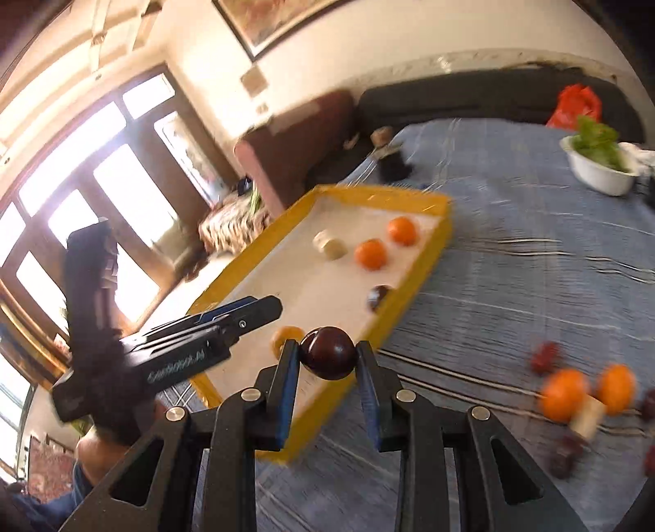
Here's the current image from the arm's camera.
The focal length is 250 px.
If the camera pans right, does the yellow-rimmed white tray near [426, 262] leave the frame earlier or later than whatever is at the centre right now? later
After a left-right mirror of this image, would the part of the yellow-rimmed white tray near [426, 262] sit in the right or left half? left
